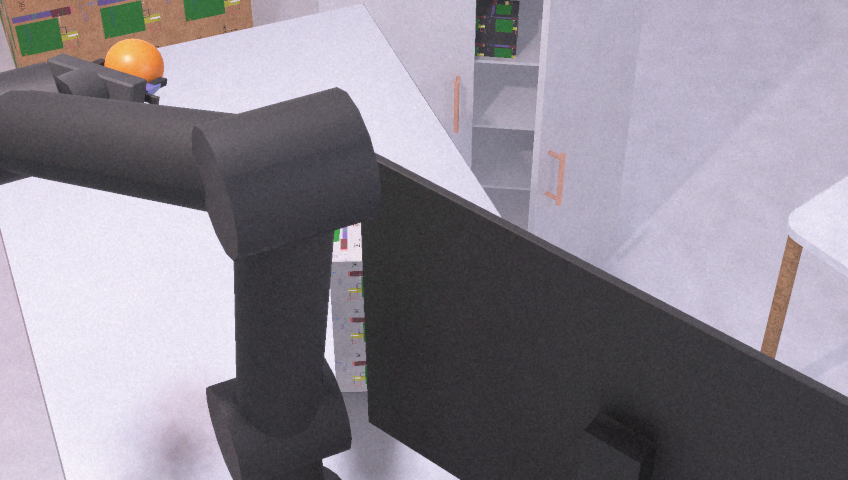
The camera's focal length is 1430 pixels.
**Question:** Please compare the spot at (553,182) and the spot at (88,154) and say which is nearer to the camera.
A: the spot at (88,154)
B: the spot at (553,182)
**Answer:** A

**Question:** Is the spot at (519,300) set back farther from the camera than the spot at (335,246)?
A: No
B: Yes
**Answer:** A

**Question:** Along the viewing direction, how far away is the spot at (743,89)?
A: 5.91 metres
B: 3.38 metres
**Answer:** B

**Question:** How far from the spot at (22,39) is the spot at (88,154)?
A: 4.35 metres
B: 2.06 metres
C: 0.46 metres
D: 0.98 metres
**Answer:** B

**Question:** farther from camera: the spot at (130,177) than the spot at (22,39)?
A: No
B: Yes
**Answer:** A

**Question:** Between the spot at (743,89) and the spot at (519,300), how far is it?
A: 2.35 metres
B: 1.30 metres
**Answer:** A

